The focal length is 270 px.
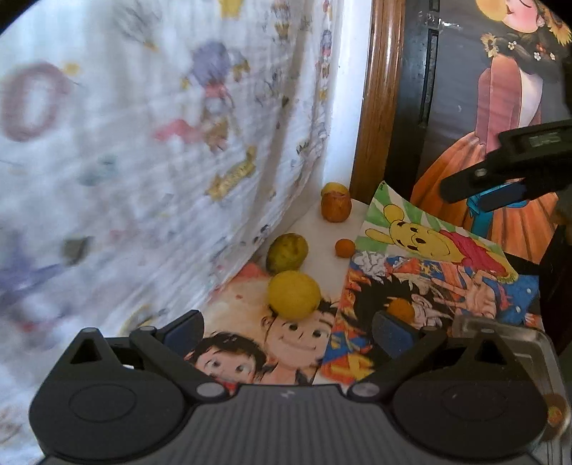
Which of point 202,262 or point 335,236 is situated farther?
point 335,236

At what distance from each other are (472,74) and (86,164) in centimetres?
88.7

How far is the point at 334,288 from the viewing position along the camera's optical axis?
14.16 inches

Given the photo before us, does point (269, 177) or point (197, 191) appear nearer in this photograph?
point (197, 191)

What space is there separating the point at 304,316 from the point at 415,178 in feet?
2.146

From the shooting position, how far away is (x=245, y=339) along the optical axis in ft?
0.884

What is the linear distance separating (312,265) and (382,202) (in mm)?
282

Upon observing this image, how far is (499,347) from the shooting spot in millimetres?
65

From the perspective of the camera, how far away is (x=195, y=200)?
0.182 metres

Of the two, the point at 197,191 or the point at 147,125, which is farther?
the point at 197,191

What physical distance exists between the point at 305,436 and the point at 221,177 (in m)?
0.193

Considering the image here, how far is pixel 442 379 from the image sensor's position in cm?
5.5

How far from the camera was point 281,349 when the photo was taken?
10.43 inches

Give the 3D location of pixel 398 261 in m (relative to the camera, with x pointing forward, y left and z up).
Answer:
(0.411, -0.181, -0.023)

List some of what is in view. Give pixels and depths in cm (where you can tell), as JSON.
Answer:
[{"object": "printed white cloth", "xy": [161, 143], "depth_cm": 13.5}, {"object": "orange dress", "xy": [501, 215], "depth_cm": 65.6}, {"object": "reddish apple", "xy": [335, 206], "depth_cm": 51.1}, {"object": "clear plastic container", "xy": [515, 343]}, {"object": "greenish fruit", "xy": [287, 252], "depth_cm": 35.4}, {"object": "yellow round fruit", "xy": [295, 295], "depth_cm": 28.1}]

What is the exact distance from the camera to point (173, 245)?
0.174 m

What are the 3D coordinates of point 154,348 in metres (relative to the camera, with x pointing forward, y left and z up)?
(0.077, 0.045, -0.034)

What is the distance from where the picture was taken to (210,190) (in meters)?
0.194
